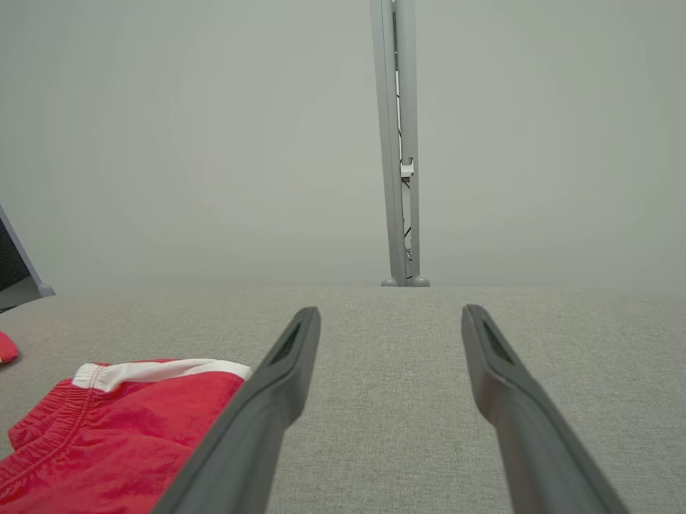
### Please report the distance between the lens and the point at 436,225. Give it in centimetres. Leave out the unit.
74.1

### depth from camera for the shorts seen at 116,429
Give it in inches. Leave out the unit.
10.3

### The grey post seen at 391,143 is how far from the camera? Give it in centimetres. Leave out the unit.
69.8

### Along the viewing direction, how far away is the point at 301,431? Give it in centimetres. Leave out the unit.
27.0

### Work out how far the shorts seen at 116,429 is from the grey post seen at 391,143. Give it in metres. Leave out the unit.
0.613

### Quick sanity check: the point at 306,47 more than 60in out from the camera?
No.

